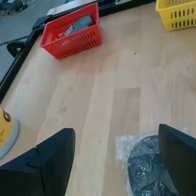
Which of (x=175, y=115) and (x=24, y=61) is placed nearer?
(x=175, y=115)

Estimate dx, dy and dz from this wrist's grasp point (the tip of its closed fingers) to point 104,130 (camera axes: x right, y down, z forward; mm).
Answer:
(-1, 31, 173)

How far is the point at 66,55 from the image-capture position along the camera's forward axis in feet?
1.46

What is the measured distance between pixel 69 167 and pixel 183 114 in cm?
20.9

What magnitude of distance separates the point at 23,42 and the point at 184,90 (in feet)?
1.58

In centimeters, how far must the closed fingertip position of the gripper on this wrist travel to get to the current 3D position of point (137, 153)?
14.8

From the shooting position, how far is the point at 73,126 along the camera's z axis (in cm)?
30.9

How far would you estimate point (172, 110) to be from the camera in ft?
0.85

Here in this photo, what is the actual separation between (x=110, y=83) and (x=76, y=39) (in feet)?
0.47

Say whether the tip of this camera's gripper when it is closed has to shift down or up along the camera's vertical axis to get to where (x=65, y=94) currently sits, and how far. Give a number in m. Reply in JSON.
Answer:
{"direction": "up", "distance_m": 0.029}

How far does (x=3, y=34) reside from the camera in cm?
333.4

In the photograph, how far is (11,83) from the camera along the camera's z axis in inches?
18.83

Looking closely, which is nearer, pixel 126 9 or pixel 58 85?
pixel 58 85

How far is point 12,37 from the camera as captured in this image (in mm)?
3075

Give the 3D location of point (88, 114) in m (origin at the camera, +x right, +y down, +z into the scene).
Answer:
(-0.017, 0.029, 0.315)

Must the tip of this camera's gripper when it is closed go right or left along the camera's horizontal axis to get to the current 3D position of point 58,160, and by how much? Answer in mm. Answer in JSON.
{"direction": "left", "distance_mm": 28}

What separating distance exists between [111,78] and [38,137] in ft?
0.58

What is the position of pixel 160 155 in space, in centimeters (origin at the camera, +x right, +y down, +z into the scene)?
(8.0, 7.5, 22.4)

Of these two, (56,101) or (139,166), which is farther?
(56,101)

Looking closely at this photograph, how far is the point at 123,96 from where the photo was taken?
30.8cm

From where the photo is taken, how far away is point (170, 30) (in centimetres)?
36.1

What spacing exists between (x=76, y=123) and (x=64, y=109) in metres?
0.05

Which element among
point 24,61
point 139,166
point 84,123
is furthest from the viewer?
point 24,61

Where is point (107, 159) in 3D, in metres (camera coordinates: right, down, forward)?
(0.014, 0.088, 0.251)

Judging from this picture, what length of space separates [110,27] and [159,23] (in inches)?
4.88

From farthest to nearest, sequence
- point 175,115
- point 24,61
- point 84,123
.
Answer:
point 24,61
point 84,123
point 175,115

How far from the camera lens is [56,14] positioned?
61.4 centimetres
